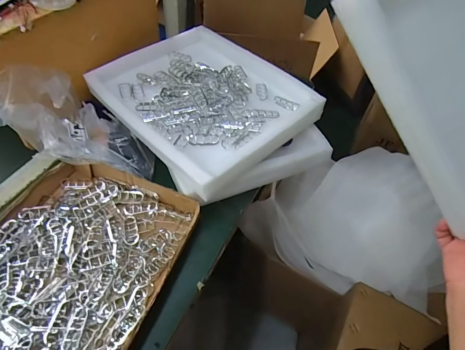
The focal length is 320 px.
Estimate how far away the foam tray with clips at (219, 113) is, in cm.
62.1
